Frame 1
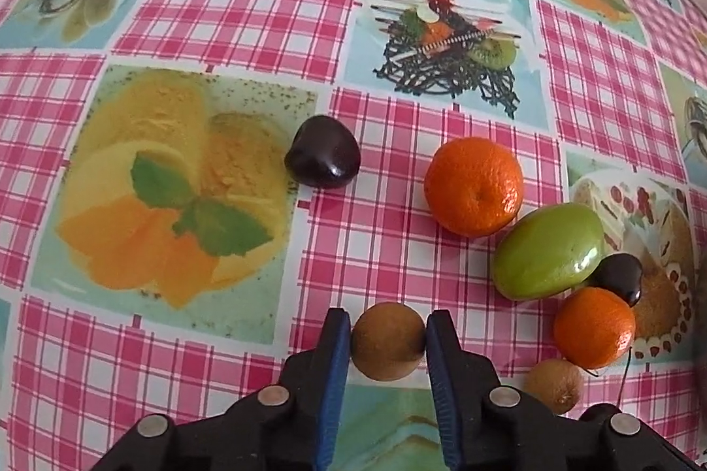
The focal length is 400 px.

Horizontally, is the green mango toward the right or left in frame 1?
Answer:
right
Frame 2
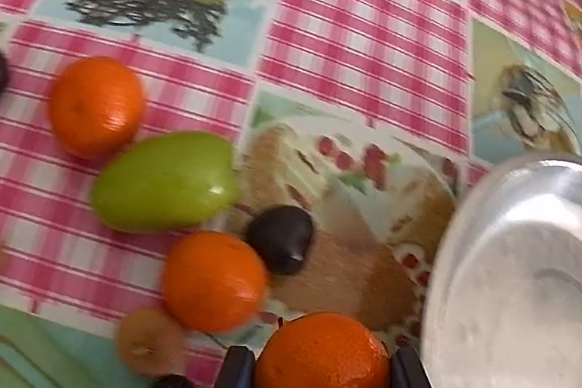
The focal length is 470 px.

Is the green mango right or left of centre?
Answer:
left
